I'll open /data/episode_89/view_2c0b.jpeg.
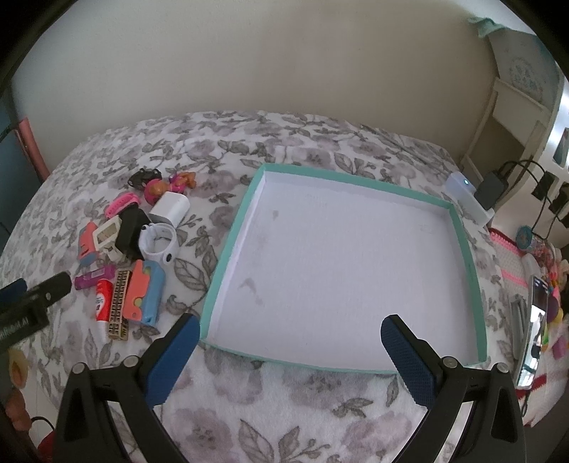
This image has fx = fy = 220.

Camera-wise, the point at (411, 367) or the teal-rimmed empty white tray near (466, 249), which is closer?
The point at (411, 367).

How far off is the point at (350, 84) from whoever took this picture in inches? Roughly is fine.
16 inches.

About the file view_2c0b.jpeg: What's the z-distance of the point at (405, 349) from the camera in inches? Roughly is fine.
3 inches.

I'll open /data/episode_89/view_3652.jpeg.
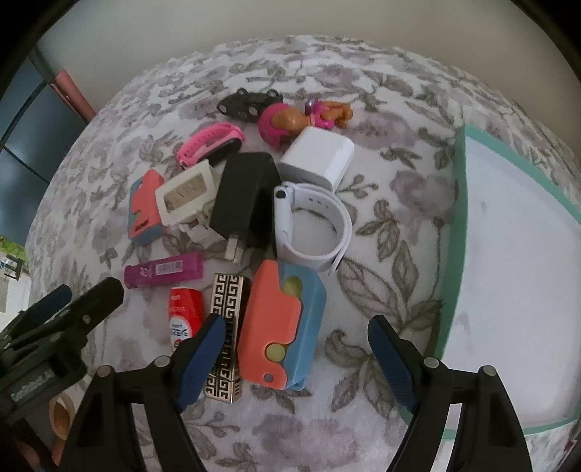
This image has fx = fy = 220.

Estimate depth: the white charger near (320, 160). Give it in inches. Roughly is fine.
5 inches.

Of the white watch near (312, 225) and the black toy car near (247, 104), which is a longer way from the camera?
The black toy car.

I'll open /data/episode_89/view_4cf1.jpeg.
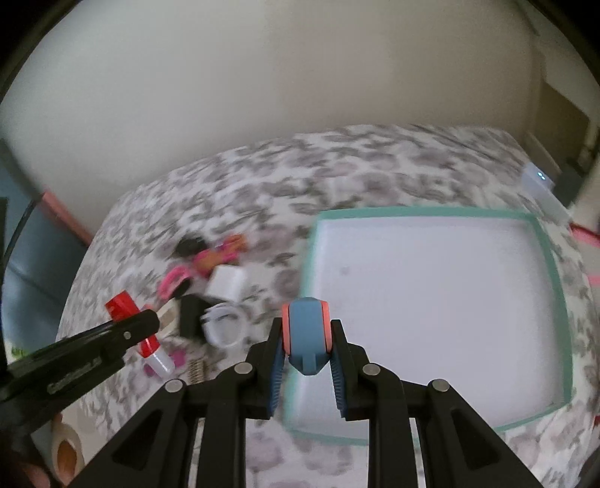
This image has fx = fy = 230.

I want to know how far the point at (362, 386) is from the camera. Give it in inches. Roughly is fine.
3 inches.

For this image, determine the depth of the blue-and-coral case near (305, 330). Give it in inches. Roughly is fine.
4 inches.

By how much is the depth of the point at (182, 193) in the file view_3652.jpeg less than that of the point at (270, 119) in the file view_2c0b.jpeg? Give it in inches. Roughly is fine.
11 inches.

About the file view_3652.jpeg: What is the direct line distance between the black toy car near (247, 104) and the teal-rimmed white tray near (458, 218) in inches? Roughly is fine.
8 inches.

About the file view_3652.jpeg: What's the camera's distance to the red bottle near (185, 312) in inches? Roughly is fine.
5 inches.

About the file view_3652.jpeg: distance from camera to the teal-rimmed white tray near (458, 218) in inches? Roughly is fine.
5 inches.

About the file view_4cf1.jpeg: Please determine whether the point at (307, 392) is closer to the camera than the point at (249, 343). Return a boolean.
True

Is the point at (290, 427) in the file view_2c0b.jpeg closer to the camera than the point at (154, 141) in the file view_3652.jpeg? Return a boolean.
True

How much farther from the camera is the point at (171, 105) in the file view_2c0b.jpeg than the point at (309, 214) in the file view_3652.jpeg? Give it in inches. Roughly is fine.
13 inches.

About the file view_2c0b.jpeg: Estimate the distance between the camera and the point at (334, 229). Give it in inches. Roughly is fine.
10 inches.

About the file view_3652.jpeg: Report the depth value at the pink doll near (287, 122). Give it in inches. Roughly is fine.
6 inches.

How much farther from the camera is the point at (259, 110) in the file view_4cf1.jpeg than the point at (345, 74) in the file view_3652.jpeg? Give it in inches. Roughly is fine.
9 inches.

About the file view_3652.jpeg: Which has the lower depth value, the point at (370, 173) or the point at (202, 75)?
The point at (370, 173).

